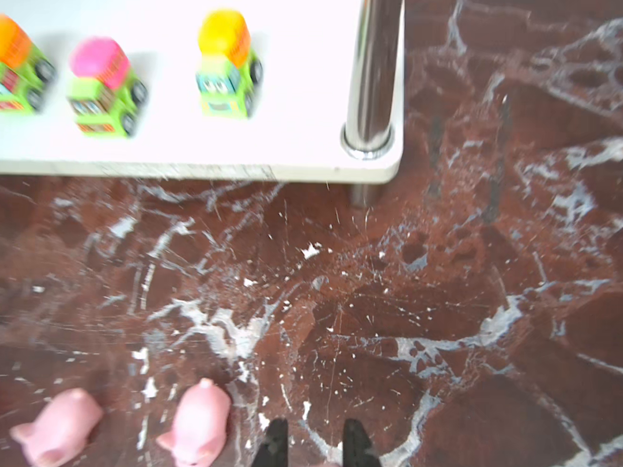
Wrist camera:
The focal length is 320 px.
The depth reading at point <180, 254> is twenty-five centimetres.
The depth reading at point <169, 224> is twenty-six centimetres.
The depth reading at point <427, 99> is twenty-seven centimetres.
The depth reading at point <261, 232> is twenty-five centimetres.
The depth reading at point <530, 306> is twenty-one centimetres.
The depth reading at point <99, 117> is nineteen centimetres.
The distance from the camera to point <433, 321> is twenty-one centimetres.
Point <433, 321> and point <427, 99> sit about seventeen centimetres from each other.
